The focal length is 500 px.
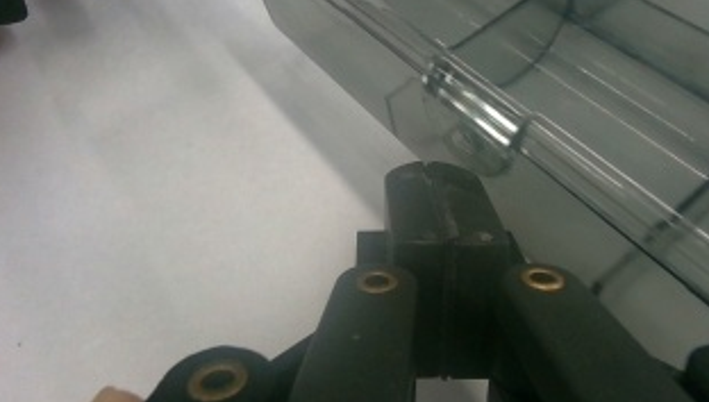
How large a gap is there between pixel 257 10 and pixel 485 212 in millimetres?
133

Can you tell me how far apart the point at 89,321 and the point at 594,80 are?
145 mm

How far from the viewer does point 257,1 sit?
18.2 centimetres

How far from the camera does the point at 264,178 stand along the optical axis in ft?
0.456

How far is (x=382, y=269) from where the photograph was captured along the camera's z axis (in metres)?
0.074

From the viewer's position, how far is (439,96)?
0.278 ft

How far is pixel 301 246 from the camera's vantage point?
4.93 inches

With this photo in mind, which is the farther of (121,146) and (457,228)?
(121,146)

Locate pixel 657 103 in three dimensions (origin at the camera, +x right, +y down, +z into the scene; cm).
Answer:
(7.8, -2.5, 12.1)

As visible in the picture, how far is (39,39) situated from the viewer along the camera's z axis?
0.196 metres

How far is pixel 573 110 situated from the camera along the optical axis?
0.415 ft

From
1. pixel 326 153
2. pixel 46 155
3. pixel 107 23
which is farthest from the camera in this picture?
pixel 107 23

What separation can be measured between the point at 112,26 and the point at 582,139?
6.73 inches

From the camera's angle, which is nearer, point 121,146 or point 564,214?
point 564,214

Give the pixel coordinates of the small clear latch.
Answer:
(473, 112)

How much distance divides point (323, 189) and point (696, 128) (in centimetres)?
9.5

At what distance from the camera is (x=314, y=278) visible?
120 millimetres

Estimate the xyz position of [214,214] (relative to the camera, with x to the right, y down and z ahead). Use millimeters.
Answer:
(-37, 4, 136)
